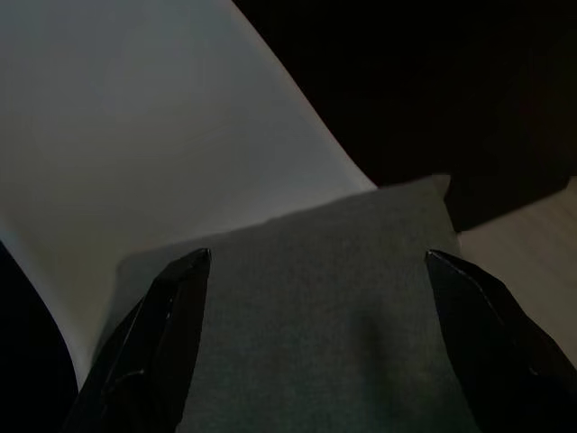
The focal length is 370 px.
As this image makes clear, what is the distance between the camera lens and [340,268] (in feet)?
0.970

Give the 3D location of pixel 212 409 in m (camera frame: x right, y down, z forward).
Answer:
(-0.057, 0.145, 0.269)

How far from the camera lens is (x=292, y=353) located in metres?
0.272

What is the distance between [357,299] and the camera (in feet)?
0.909

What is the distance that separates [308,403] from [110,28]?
1.223 feet

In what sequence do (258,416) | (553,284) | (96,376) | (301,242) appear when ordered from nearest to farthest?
(96,376)
(258,416)
(301,242)
(553,284)

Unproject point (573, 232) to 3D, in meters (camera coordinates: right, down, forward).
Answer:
(0.640, 0.045, 0.817)

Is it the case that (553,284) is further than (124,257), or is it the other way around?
(553,284)

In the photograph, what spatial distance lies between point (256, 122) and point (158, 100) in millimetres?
108

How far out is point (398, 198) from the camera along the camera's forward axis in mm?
328

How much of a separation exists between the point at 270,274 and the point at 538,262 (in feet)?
2.461

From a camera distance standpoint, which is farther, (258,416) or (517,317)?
(258,416)

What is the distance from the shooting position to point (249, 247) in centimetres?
34.4

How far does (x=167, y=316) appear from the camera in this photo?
7.7cm

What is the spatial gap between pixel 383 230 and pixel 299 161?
17.3 cm

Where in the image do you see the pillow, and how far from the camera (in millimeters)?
(315, 299), 287 millimeters

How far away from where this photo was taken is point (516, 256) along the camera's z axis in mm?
819

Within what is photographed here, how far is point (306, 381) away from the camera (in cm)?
26.1
